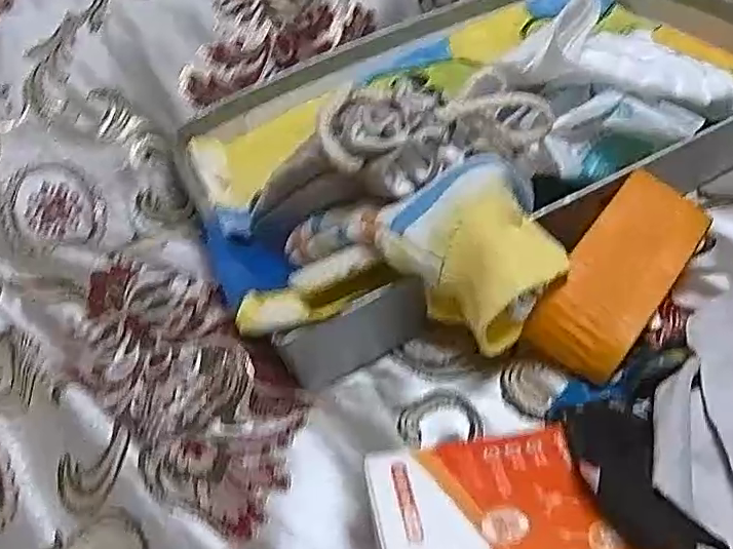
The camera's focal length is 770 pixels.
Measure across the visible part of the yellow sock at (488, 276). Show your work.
Physical size ≈ 6.8 cm
Edges: (428, 184), (522, 328)
Size in the image = sqrt((522 - 428)^2 + (328 - 184)^2) = 172 px
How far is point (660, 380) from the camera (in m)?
0.262
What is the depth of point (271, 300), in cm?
31.2
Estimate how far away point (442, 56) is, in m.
0.507
